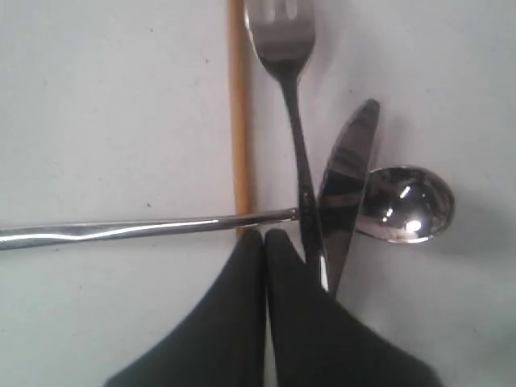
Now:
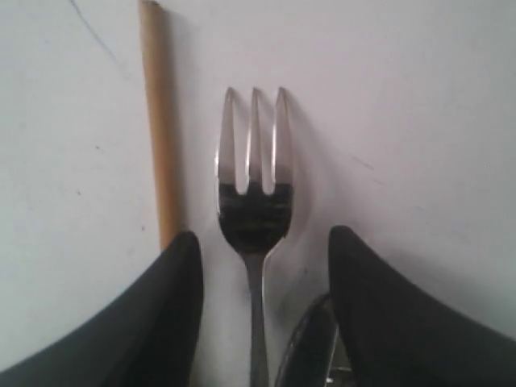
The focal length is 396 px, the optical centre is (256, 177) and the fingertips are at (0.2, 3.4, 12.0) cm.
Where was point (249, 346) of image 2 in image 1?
[296, 167]
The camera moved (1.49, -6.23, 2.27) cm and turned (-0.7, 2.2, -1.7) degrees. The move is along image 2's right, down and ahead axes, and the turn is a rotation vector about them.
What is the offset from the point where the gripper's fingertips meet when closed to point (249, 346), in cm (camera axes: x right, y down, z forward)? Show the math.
In image 1: (296, 167)
Lens distortion: small
Corrected for the turn = (296, 167) rotated by (0.7, -2.2, 1.7) degrees = (281, 163)
Shift in y = 163 - 346 = -183 px
Pixels from centre = 163 - 177 = -14 px
Depth = (focal length * move down - pixels from centre * move ahead) / shift = (396 * (-6.23) - (-14) * 2.27) / (-183) = (-2467.08 - (-31.78)) / (-183) = -2435.3 / (-183) = 13.3 cm
Right of the camera = (x - centre x) * depth / focal length = (249 - 256) * 13.3 / 396 = -0.2 cm
Down from the camera = (y - centre y) * depth / focal length = (346 - 177) * 13.3 / 396 = 5.7 cm
From the fingertips = (right, down, depth) - fingertips = (-0.2, 5.7, 13.3) - (0.2, 3.4, 12.0) = (-0.4, 2.3, 1.3) cm
Would the fingertips close on that exact spot? no
